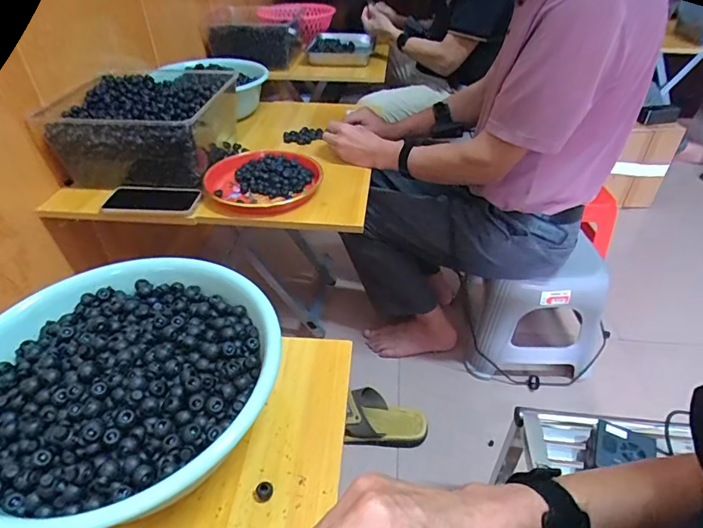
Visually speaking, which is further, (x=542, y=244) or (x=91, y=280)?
(x=542, y=244)

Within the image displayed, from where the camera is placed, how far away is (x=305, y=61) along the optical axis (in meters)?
1.364

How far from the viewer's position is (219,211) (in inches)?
31.19

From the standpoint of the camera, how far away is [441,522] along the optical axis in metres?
0.266

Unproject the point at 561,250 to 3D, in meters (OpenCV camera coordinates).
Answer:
(0.428, -0.028, 0.910)

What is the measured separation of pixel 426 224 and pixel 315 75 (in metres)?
0.720

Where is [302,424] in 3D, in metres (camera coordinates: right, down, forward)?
(-0.053, 0.172, 0.478)

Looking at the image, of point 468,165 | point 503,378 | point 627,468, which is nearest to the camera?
point 627,468

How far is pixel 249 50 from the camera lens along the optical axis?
1.356 m

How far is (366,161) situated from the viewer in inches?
36.49

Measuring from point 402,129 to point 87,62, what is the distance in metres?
0.689

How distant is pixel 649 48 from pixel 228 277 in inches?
27.49

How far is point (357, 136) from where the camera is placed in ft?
2.941

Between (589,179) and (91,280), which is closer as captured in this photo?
(91,280)

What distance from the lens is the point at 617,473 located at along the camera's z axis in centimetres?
33.2

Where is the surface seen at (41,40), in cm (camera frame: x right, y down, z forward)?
(-55.0, -39.8, 79.3)

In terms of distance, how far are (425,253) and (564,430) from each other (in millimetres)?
458

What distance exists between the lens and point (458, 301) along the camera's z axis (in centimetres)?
118.1

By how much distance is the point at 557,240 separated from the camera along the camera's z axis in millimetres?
882

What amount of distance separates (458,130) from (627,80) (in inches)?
15.49

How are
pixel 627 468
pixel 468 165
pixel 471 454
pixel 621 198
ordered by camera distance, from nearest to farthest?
pixel 627 468 < pixel 468 165 < pixel 471 454 < pixel 621 198

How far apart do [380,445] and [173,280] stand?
0.642 metres

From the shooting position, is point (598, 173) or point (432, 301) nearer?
point (598, 173)
